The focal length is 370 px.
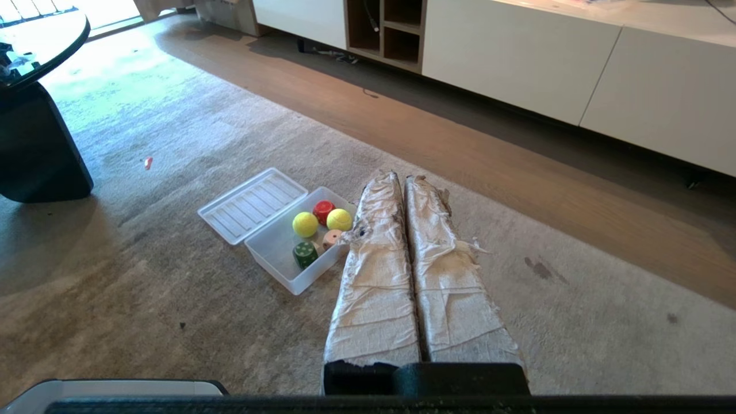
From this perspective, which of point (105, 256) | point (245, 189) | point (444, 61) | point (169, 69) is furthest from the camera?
point (169, 69)

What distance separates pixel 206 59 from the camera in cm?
182.1

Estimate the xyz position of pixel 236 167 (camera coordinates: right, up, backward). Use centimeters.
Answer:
(-43.3, 14.0, -121.7)

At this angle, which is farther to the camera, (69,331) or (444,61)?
(444,61)

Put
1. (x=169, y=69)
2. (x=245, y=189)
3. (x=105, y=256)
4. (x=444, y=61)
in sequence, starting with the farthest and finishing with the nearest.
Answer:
(x=169, y=69) → (x=444, y=61) → (x=245, y=189) → (x=105, y=256)

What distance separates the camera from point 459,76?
132.7 centimetres

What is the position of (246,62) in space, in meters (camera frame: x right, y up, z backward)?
(-0.593, 0.718, -1.795)

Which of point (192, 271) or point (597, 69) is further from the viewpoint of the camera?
point (597, 69)

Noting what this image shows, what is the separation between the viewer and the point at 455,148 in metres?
1.280

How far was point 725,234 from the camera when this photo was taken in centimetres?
99.8

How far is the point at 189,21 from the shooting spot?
87.14 inches

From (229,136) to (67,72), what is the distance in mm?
1068

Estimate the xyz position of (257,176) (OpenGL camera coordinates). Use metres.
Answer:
(-0.351, 0.104, -1.172)

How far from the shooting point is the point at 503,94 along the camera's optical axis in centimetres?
126.4

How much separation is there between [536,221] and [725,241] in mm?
497

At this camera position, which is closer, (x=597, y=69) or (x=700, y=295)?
(x=700, y=295)

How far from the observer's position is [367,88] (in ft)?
5.224

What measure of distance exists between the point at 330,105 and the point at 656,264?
3.901 ft

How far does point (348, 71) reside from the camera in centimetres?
171.3

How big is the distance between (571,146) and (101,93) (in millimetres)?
1914

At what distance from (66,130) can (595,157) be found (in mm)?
1592

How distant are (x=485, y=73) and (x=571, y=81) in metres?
0.273

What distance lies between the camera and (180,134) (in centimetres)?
135.4
